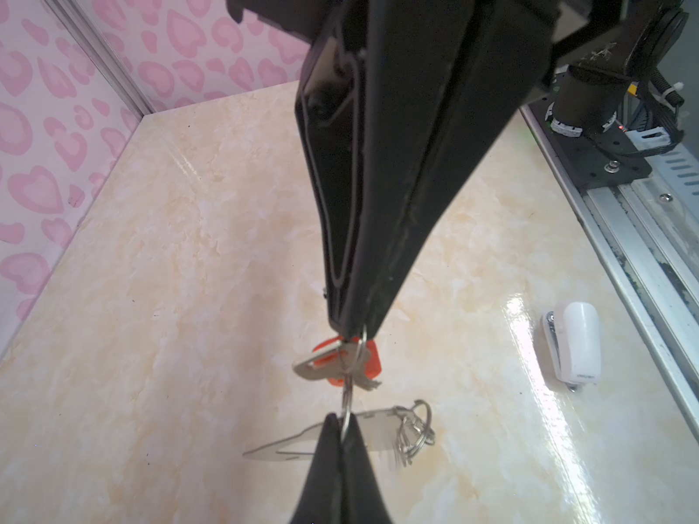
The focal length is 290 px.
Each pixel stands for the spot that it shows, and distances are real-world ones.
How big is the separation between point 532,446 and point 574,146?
316 mm

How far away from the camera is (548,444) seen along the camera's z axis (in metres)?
0.229

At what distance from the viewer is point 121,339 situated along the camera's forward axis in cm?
34.5

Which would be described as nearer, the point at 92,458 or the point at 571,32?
the point at 571,32

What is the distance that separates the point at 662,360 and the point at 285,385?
1.038 feet

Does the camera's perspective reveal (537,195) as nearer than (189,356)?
No

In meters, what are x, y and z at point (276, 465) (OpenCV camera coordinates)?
(-0.063, 0.164, 0.251)

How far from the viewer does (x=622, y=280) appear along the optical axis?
11.13 inches

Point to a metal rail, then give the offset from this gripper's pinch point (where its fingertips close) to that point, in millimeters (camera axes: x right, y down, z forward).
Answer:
[638,236], offset (289, -74, 207)

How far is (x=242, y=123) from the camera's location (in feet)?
1.772

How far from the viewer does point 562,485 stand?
216mm

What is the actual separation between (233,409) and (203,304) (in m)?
0.127

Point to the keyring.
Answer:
[377, 431]

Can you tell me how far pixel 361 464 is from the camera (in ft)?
0.232

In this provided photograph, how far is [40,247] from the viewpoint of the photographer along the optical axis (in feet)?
1.461

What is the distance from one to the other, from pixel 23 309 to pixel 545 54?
2.100 ft

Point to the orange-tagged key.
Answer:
(339, 363)

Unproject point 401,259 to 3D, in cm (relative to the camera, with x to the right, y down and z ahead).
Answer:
(1.3, -0.1, 7.6)

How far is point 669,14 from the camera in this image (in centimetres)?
25.9
